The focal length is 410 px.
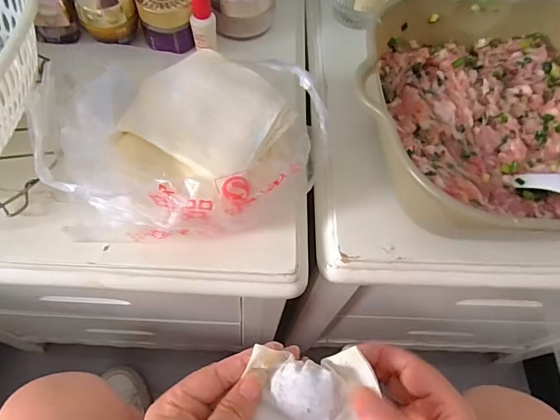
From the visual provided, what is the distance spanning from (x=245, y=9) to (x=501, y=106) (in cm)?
25.0

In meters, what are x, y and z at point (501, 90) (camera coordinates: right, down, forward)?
(0.178, -0.095, 0.344)

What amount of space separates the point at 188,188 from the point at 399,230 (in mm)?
168

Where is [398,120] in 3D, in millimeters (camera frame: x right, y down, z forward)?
(94, -70, 334)

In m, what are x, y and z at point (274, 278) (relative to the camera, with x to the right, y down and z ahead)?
(-0.004, 0.053, 0.309)

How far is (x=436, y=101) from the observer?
332 millimetres

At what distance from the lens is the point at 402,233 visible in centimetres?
32.6

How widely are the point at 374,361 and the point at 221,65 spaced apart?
243 millimetres

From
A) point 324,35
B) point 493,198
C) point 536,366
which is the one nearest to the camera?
point 493,198

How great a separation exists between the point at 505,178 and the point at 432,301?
1.356ft

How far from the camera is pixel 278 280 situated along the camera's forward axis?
0.31m

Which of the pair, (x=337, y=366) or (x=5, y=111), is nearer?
(x=337, y=366)

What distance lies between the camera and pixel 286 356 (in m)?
0.26

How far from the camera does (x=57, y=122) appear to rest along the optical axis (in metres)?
0.28

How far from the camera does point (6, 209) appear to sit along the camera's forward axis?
0.31m

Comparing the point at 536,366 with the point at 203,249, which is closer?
the point at 203,249

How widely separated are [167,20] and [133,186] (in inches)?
7.48

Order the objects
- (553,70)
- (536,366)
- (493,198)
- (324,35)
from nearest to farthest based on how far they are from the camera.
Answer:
(493,198) < (553,70) < (324,35) < (536,366)

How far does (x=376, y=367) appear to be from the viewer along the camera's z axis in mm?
269

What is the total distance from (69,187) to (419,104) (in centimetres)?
26.3

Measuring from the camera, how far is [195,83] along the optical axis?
308mm

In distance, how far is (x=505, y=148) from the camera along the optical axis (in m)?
0.32

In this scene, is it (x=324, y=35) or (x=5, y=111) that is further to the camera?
(x=324, y=35)
